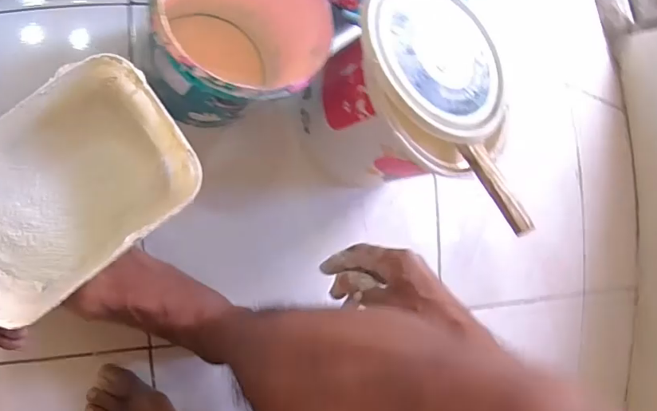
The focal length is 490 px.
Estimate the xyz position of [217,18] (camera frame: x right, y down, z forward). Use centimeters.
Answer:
(-11.7, -22.7, 55.0)

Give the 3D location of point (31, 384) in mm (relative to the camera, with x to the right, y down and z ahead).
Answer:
(-301, 177, 411)

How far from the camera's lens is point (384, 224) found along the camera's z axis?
0.640 metres

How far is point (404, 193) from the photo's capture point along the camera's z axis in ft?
2.160

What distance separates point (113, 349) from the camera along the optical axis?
1.507 ft

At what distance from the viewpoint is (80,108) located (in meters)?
0.369

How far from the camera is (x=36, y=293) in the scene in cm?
35.8

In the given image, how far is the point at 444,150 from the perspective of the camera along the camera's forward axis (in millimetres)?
469

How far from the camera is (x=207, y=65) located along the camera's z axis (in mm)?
585

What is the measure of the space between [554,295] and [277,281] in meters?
0.545

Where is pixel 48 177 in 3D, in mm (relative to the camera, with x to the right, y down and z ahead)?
(-222, -32, 354)

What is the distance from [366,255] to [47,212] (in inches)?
10.69

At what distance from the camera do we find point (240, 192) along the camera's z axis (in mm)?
572

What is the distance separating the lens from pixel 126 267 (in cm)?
42.6
